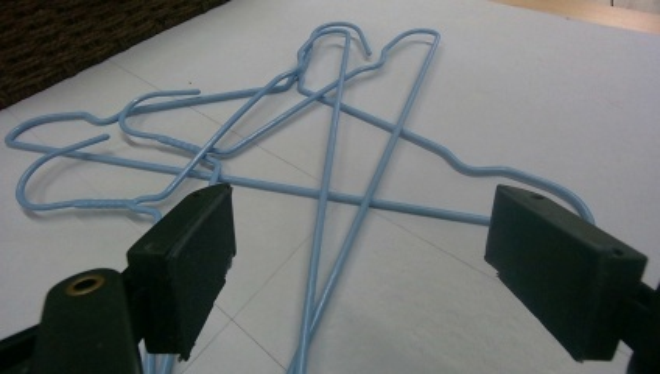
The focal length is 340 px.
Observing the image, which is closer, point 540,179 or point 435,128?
point 540,179

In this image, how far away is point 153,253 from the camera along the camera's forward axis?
63mm

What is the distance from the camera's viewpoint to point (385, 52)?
0.300 meters

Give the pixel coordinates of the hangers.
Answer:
(335,156)

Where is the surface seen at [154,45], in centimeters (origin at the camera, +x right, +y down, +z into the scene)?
(-17.5, -14.1, 33.7)

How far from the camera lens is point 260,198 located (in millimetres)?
209

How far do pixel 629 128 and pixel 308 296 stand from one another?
0.241 metres

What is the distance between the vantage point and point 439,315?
0.521 feet

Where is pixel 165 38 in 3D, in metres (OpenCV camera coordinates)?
(-0.168, -0.152, 0.345)

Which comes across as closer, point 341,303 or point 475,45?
point 341,303

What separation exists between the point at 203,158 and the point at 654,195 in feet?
0.911

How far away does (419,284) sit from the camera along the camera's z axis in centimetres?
16.9

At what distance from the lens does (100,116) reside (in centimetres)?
27.1

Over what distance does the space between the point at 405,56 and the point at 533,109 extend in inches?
4.48

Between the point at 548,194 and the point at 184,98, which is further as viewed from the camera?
the point at 184,98

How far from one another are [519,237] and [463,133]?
165 millimetres

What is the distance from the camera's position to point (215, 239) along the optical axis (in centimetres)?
8.2

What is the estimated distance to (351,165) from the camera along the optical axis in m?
0.222
